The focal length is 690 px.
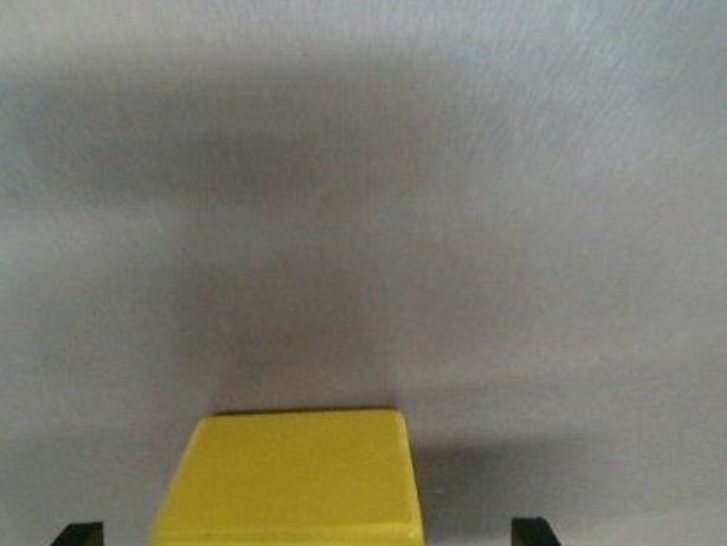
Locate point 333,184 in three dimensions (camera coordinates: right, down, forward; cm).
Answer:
(-0.7, -2.0, 15.2)

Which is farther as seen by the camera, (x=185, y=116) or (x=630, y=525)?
(x=630, y=525)

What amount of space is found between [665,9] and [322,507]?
0.12m

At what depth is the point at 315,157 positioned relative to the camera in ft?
0.49

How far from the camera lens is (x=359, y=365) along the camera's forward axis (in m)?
0.16

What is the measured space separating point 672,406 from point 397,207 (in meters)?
0.08

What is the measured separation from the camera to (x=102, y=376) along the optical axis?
6.43 inches

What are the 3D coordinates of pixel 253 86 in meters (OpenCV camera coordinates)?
(-0.024, -0.040, 0.147)

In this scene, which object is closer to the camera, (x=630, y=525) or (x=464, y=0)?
(x=464, y=0)

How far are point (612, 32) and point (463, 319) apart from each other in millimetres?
70

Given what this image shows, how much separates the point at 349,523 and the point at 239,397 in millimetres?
54

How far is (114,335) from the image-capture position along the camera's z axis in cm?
16.1

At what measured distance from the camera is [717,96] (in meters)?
0.15

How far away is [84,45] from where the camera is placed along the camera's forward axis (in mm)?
144

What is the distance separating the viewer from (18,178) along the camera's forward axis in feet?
0.50

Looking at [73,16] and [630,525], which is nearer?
[73,16]

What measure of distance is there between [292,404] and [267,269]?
34mm

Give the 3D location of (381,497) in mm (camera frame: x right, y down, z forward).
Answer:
(3, 42, 129)

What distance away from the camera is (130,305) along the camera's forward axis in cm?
15.9

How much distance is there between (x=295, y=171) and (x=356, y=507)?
7.2 centimetres

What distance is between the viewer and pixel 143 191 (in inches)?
6.00
